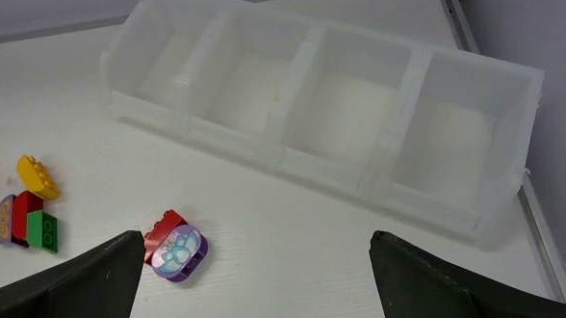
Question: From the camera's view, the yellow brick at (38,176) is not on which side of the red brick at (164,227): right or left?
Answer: right

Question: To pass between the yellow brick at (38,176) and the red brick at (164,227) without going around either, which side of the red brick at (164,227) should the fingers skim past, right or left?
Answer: left

